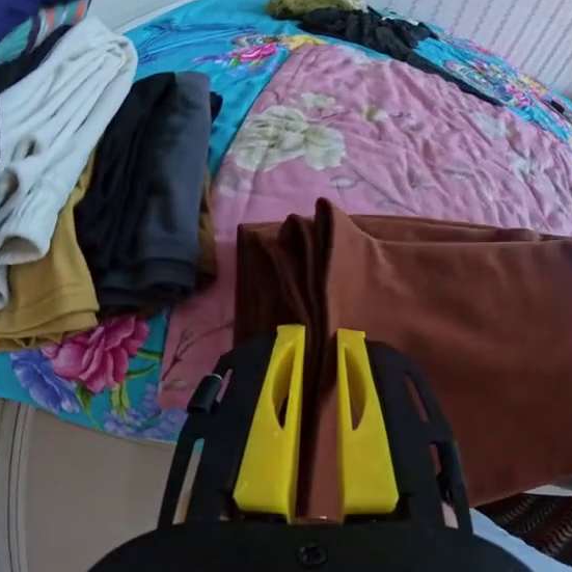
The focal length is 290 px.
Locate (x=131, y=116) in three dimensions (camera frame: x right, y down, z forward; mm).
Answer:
(-170, -185, 268)

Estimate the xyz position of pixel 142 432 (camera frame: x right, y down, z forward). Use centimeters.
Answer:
(-16.1, 15.2, 27.3)

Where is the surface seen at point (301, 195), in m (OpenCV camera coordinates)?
(0.016, -0.102, 0.324)

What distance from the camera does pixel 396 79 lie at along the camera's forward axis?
556 millimetres

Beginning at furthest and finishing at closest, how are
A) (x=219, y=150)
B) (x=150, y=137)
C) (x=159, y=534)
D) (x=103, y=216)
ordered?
1. (x=219, y=150)
2. (x=150, y=137)
3. (x=103, y=216)
4. (x=159, y=534)

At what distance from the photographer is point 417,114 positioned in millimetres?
481

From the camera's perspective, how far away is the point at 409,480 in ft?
0.184

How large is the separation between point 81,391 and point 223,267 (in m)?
0.209

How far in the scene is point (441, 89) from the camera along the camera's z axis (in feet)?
1.951

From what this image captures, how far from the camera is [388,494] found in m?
0.053

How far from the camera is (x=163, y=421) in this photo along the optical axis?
264 millimetres

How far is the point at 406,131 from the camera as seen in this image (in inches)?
17.55

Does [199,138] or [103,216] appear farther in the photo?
[199,138]

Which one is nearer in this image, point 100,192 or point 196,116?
point 100,192

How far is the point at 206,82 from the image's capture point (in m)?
0.357

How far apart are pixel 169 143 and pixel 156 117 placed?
5.2 centimetres

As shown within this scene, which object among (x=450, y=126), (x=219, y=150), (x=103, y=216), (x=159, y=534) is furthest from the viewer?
(x=450, y=126)

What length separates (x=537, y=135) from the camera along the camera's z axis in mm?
588

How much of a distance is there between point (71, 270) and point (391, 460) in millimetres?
247

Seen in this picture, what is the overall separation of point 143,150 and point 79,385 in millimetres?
254

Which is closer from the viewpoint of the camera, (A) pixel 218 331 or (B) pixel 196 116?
(A) pixel 218 331

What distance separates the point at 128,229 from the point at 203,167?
4.17 inches

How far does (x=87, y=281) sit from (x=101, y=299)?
0.028 metres
